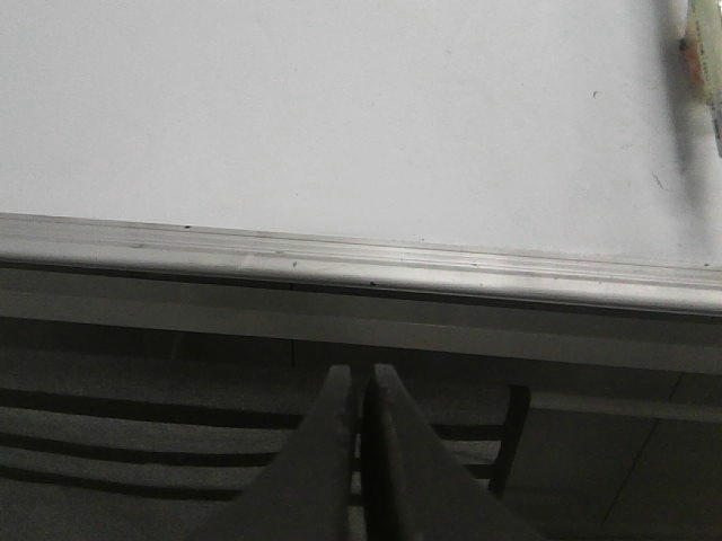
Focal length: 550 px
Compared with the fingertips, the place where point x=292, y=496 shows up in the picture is lower.
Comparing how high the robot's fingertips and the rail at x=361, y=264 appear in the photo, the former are lower.
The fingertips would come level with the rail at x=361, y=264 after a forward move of 122 millimeters.
